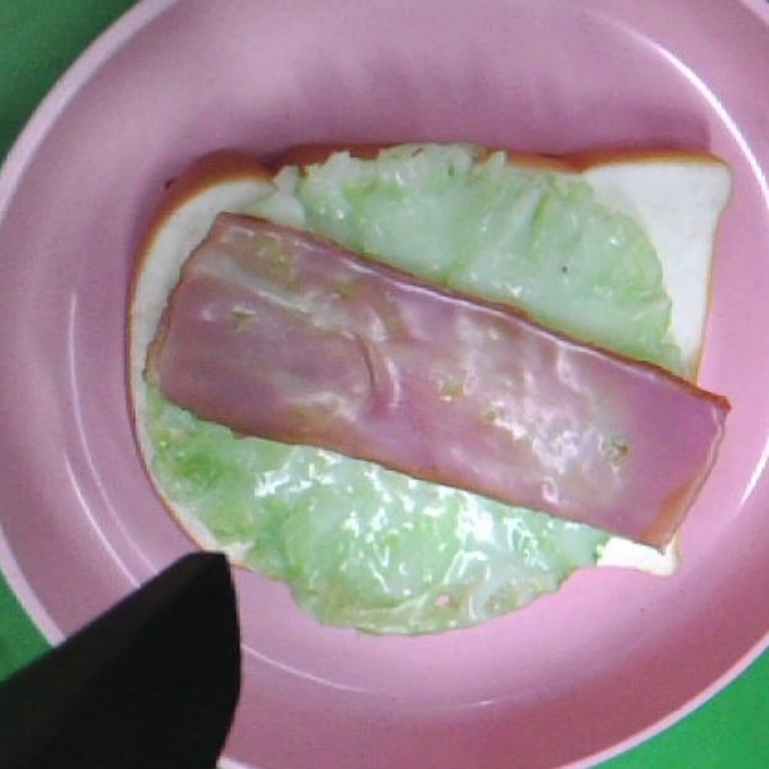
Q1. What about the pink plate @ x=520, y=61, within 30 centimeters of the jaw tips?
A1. yes

